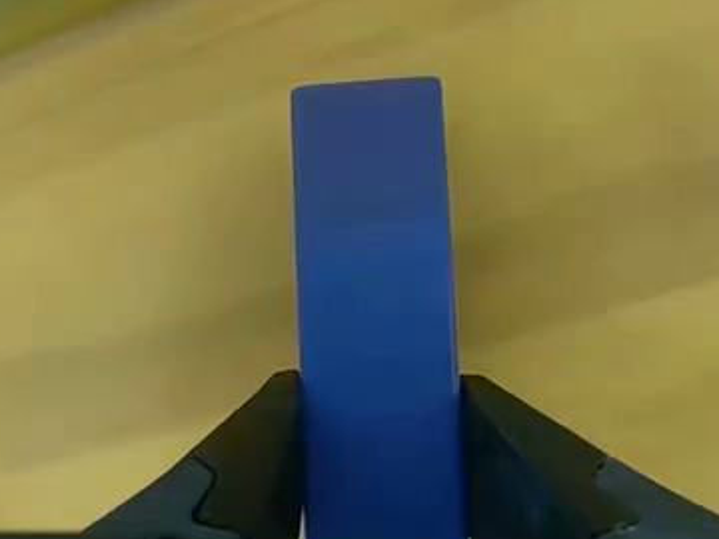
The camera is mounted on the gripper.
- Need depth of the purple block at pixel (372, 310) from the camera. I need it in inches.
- 4 inches
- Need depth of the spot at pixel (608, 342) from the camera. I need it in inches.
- 5 inches
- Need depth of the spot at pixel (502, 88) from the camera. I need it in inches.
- 5 inches
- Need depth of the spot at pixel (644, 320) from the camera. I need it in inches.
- 4 inches
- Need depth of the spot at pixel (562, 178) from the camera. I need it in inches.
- 5 inches
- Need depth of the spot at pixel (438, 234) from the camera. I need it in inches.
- 4 inches
